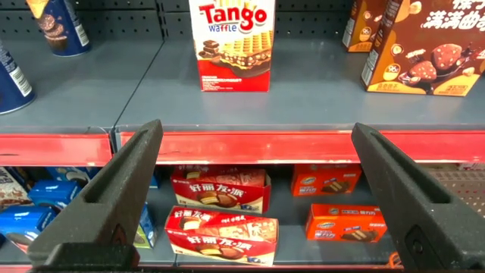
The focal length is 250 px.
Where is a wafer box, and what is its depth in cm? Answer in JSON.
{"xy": [339, 222], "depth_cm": 57.6}
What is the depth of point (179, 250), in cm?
58.4
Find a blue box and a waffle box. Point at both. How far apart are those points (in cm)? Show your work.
Blue box: at (24, 220), depth: about 51.9 cm
Waffle box: at (233, 23), depth: about 32.6 cm
Difference in the image plane: about 55.7 cm
Depth difference = 51.9 - 32.6 = 19.3 cm
Distance = sqrt(difference in the image plane^2 + depth difference^2) = sqrt(55.7^2 + 19.3^2) = 58.9 cm
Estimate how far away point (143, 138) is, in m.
0.10
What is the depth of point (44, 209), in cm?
54.0
